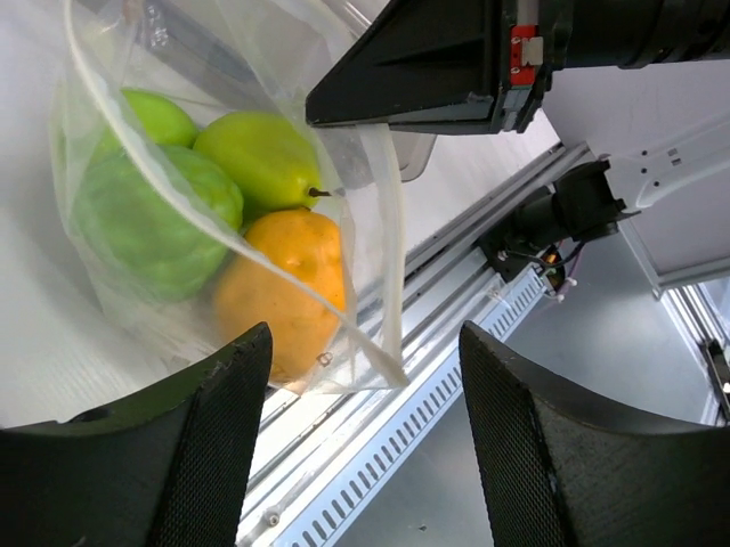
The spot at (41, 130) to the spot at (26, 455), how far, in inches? 14.1 in
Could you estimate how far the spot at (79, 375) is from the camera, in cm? 29.1 cm
